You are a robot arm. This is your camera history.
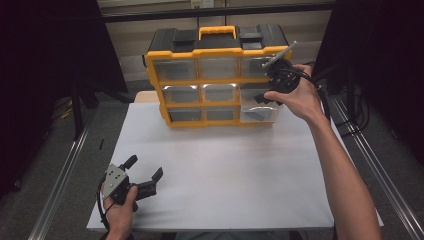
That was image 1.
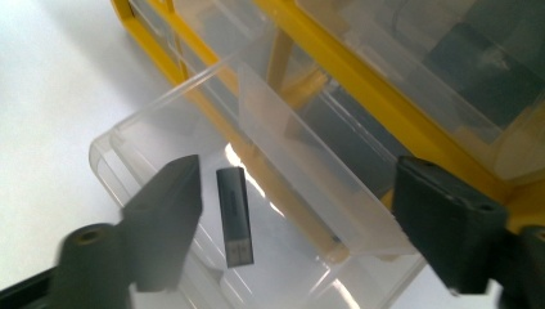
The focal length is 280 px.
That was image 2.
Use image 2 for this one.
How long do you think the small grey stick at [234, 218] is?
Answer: approx. 6.1 centimeters
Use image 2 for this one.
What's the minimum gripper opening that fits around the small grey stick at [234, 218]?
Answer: approx. 1.6 centimeters
